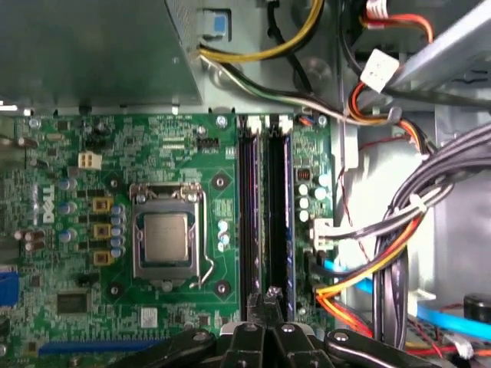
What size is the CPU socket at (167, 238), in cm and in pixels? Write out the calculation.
True span ≈ 6.8 cm
Endpoints: (167, 183), (167, 280)
Span in the image = 280 - 183 = 97 px
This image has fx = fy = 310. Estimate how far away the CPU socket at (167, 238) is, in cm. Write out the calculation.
Depth = focal length · true span / span in the image = 310 · 6.8 / 97 = 21.7 cm
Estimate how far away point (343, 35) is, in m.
0.16
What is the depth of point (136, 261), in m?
0.21
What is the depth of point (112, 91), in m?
0.20
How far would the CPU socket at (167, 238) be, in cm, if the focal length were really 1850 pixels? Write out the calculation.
Depth = focal length · true span / span in the image = 1850 · 6.8 / 97 = 129.7 cm
